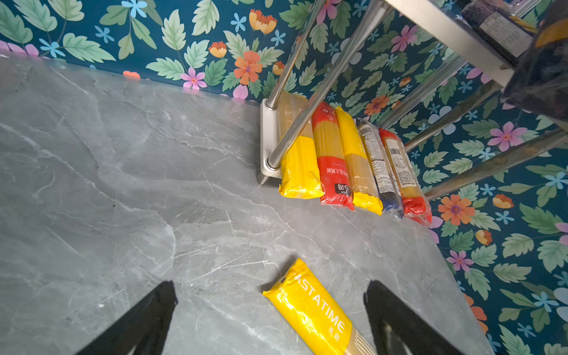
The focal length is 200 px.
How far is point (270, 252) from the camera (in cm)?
37.8
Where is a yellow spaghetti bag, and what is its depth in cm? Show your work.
Position in the image: (298, 296)
Opposite edges: (301, 337), (338, 305)
Span in the image = √((338 - 301)² + (337 - 305)²) = 49 px
Physical span ≈ 8.2 cm
Distance = focal length · physical span / span in the image = 200 · 8.2 / 49 = 33.5 cm
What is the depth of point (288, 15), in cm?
42.5
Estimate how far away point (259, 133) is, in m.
0.511
